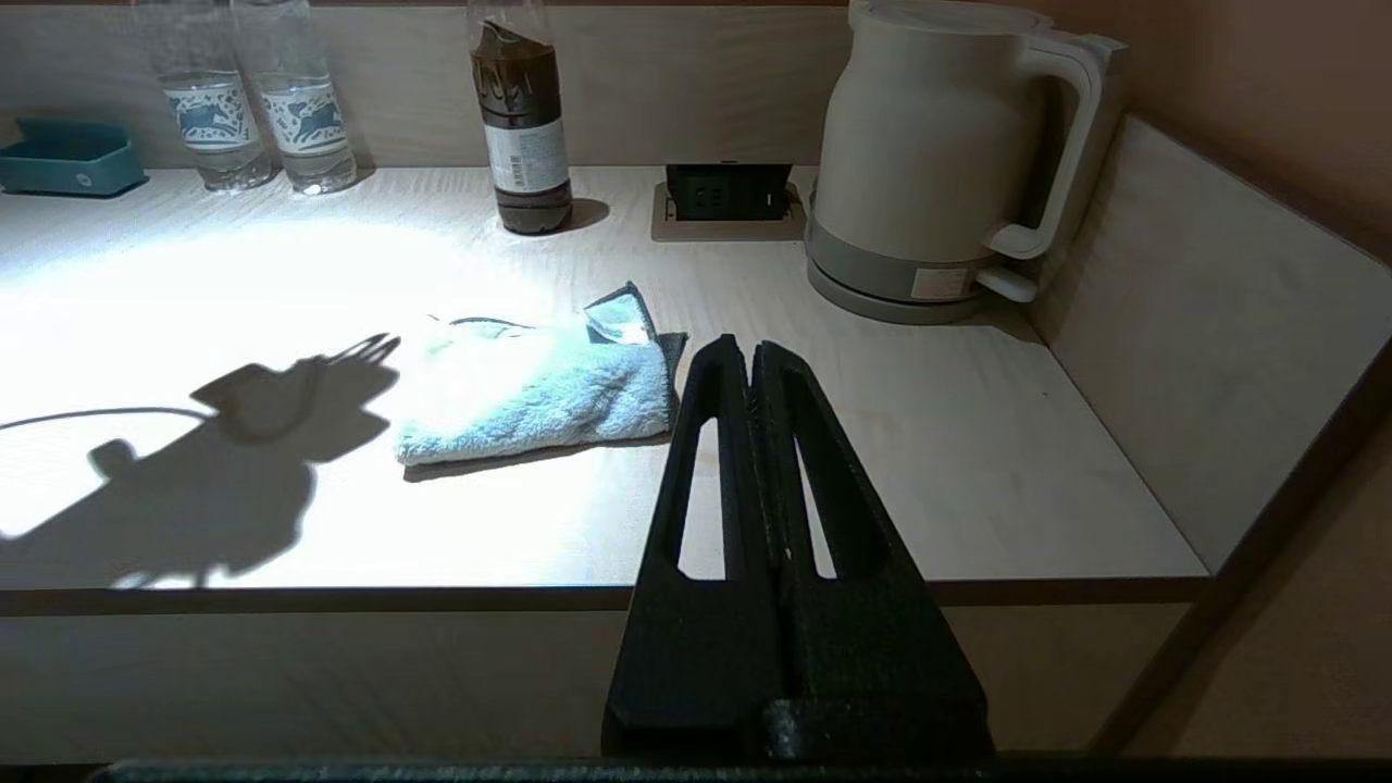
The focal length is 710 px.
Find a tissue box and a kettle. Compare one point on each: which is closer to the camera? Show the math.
Tissue box: at (74, 159), depth: about 66.9 cm
Kettle: at (935, 110), depth: about 41.2 cm
Depths: 41.2 < 66.9
Answer: kettle
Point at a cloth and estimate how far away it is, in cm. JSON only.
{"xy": [519, 387], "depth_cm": 39.0}
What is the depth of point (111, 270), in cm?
55.5
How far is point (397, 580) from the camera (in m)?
0.330
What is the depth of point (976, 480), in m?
0.383
